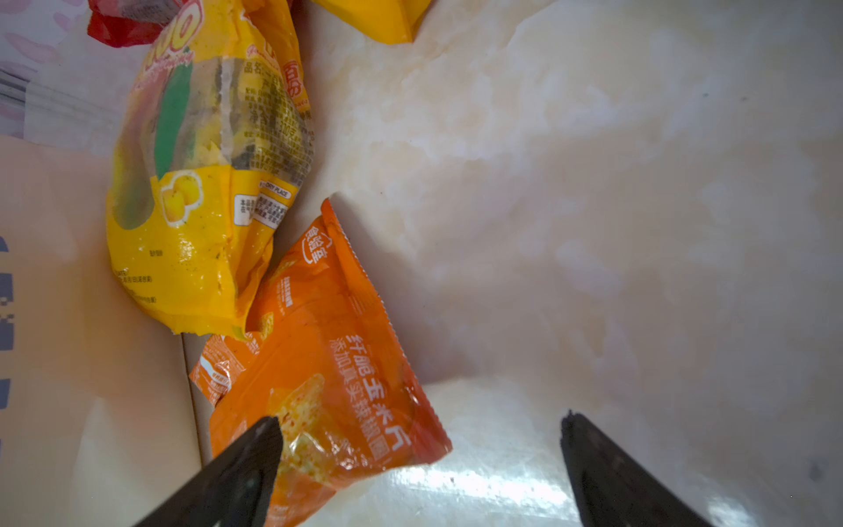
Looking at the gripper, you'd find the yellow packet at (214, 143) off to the left in this shot.
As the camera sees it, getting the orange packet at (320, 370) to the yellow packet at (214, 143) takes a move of 57 millimetres to the left, 91 millimetres up and 23 millimetres forward.
